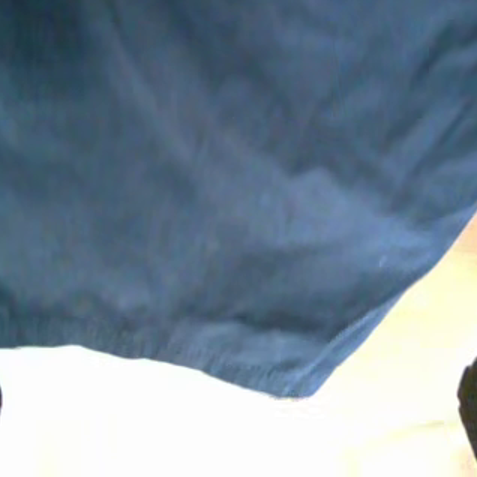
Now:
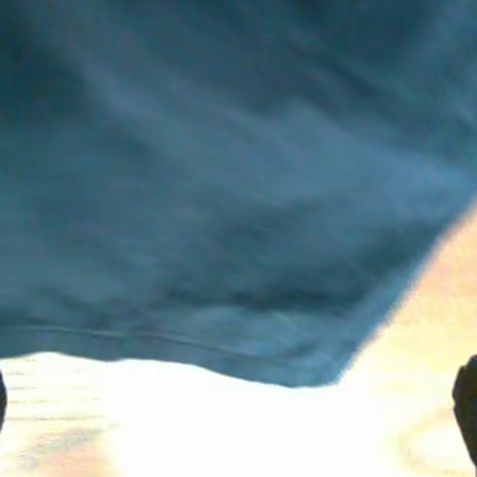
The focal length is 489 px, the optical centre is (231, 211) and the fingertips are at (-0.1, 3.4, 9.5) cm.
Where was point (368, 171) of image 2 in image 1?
[359, 227]
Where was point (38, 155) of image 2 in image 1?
[103, 179]
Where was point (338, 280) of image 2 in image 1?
[324, 311]
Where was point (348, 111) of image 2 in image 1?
[349, 179]
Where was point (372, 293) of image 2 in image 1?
[350, 325]
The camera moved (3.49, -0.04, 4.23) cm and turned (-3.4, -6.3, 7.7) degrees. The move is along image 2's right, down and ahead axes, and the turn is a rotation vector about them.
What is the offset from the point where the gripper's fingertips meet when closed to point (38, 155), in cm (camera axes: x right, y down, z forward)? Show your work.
Match in image 1: (103, 179)
Lens distortion: small
Without the rotation = (103, 179) rotated by (3.4, 6.3, -7.7) degrees = (154, 164)
Parallax in x = 154 - 38 = 116 px
Pixels from centre = 154 - 231 = -77 px
Depth = (focal length * move right - pixels from centre * move ahead) / parallax = (489 * 3.49 - (-77) * 4.23) / 116 = (1706.61 - (-325.71)) / 116 = 2032.32 / 116 = 17.5 cm
Right of the camera = (x - centre x) * depth / focal length = (38 - 231) * 17.5 / 489 = -6.9 cm
Down from the camera = (y - centre y) * depth / focal length = (155 - 211) * 17.5 / 489 = -2.0 cm
From the fingertips = (right, down, depth) - fingertips = (-6.9, -2.0, 17.5) - (-0.1, 3.4, 9.5) = (-6.8, -5.4, 8.0) cm
Between the fingers? no
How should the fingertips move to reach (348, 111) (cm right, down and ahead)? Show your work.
Match in image 1: (349, 179)
Lens distortion: small
Without the rotation = (349, 179) rotated by (3.4, 6.3, -7.7) degrees = (401, 128)
Parallax in x = 401 - 348 = 53 px
Pixels from centre = 401 - 231 = 170 px
Depth = (focal length * move right - pixels from centre * move ahead) / parallax = (489 * 3.49 - 170 * 4.23) / 53 = (1706.61 - 719.1) / 53 = 987.51 / 53 = 18.6 cm
Right of the camera = (x - centre x) * depth / focal length = (348 - 231) * 18.6 / 489 = 4.5 cm
Down from the camera = (y - centre y) * depth / focal length = (111 - 211) * 18.6 / 489 = -3.8 cm
From the fingertips = (right, down, depth) - fingertips = (4.5, -3.8, 18.6) - (-0.1, 3.4, 9.5) = (4.6, -7.2, 9.1) cm
Between the fingers? no
